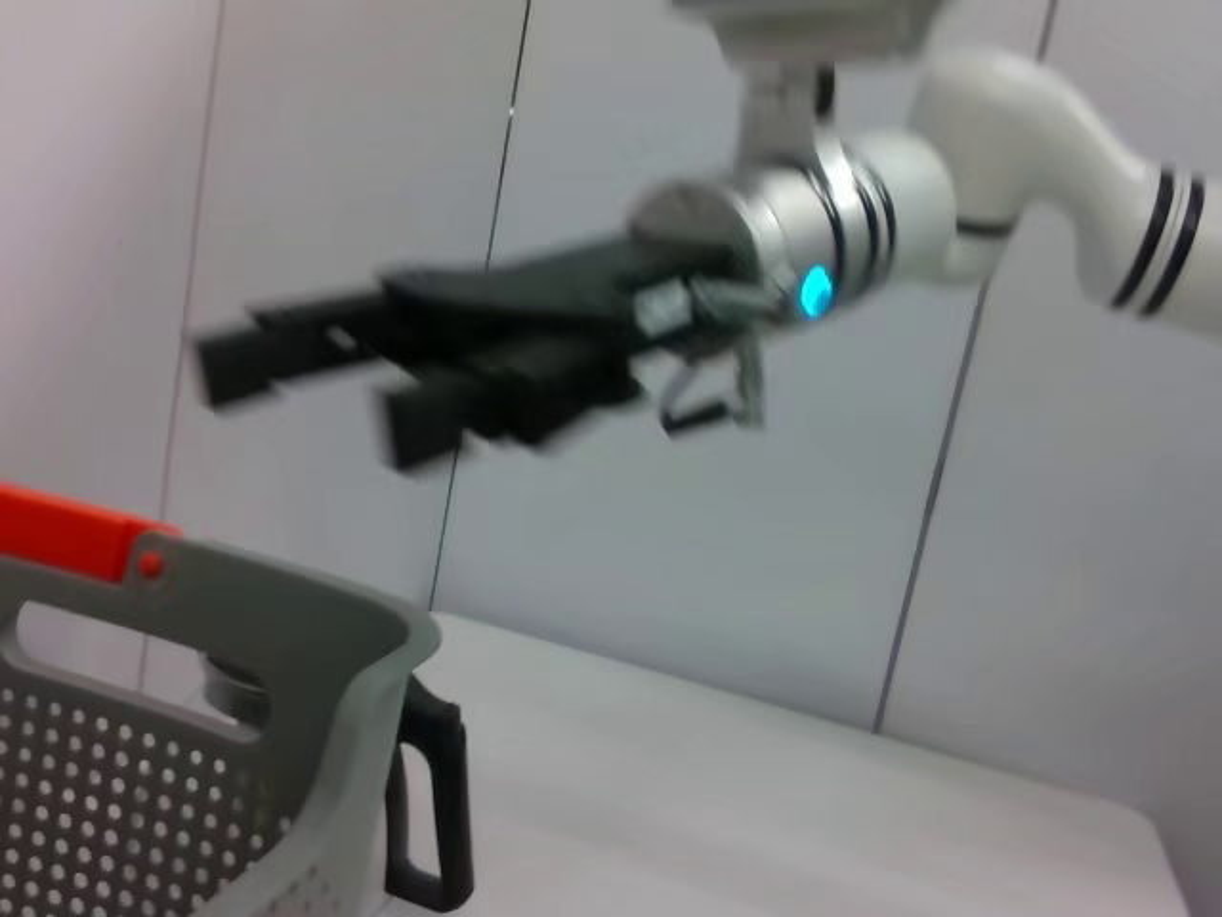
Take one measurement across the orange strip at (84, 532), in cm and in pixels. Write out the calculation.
Real size: about 2.4 cm
Edges: (75, 571), (91, 506)
Size in pixels = sqrt((91 - 75)^2 + (571 - 506)^2) = 67 px
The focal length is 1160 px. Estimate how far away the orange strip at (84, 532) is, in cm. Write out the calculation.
Depth = focal length * real size / size in pixels = 1160 * 2.4 / 67 = 41.6 cm
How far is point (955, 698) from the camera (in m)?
0.88
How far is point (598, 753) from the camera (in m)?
0.76
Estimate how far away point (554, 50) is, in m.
0.91
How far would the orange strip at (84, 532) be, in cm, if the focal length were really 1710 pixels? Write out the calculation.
Depth = focal length * real size / size in pixels = 1710 * 2.4 / 67 = 61.3 cm
